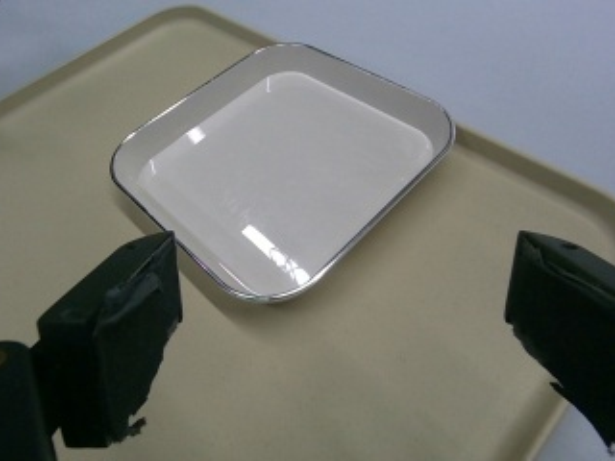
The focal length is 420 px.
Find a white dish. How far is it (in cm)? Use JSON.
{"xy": [268, 168], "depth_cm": 24.1}
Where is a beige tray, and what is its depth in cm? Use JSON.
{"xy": [375, 369], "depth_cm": 16.9}
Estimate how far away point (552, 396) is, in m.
0.15
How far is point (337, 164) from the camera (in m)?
0.23
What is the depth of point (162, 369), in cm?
18.3
